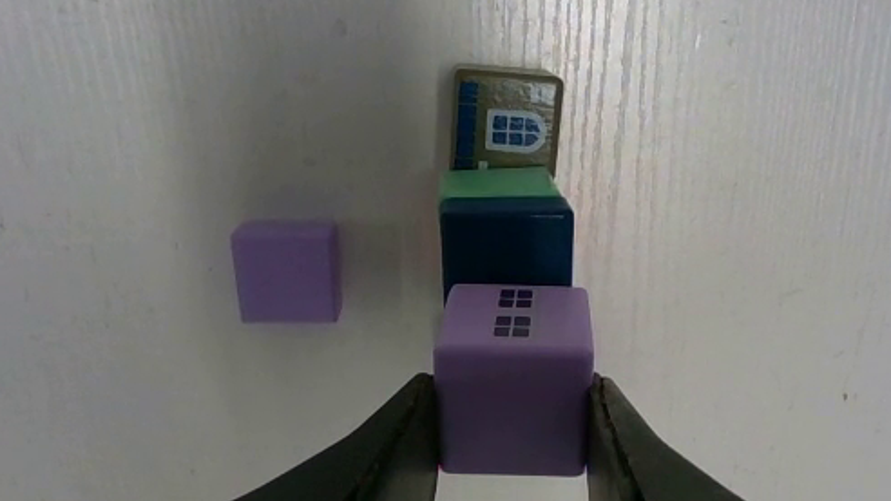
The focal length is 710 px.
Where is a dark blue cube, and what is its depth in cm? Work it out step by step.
Location: (504, 246)
Opposite edges: (443, 246), (573, 242)
Size in the image = sqrt((573 - 443)^2 + (246 - 242)^2) = 130 px
Actual size ≈ 2.9 cm
Depth = focal length * actual size / size in the image = 710 * 2.9 / 130 = 15.8 cm
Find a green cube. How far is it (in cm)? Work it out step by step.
Location: (495, 187)
Opposite edges: (442, 186), (552, 182)
Size in the image = sqrt((552 - 442)^2 + (186 - 182)^2) = 110 px
Actual size ≈ 2.8 cm
Depth = focal length * actual size / size in the image = 710 * 2.8 / 110 = 18.1 cm
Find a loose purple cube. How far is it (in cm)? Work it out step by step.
Location: (287, 270)
Opposite edges: (234, 271), (339, 271)
Size in the image = 339 - 234 = 105 px
Actual size ≈ 3.1 cm
Depth = focal length * actual size / size in the image = 710 * 3.1 / 105 = 21.0 cm
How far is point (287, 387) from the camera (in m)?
0.247
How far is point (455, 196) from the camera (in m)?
0.165
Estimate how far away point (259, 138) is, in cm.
21.4
